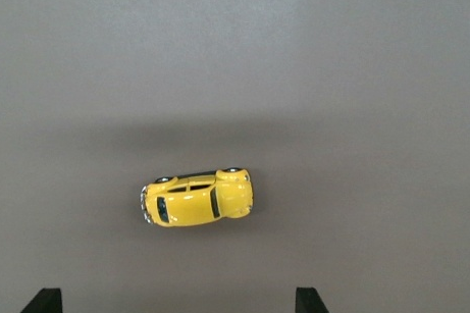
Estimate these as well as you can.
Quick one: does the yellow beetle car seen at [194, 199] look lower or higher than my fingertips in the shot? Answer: Higher.
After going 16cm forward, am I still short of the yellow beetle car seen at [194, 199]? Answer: Yes.
